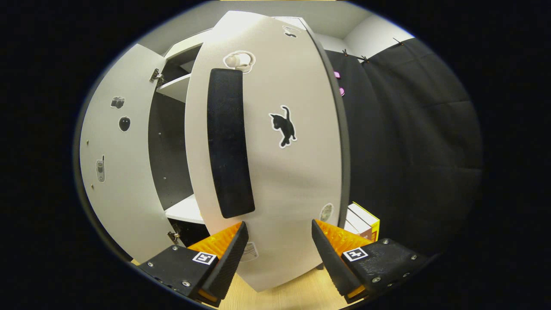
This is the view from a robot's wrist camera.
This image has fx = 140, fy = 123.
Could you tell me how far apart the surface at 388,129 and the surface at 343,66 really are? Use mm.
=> It's about 592 millimetres.
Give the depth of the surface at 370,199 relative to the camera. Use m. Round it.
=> The camera is 0.71 metres from the surface at 370,199.
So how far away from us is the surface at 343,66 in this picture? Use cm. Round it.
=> 68 centimetres.
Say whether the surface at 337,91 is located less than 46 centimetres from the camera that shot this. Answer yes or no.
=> yes
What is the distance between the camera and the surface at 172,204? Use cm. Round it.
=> About 36 centimetres.
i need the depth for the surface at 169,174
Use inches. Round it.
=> 15 inches or so.
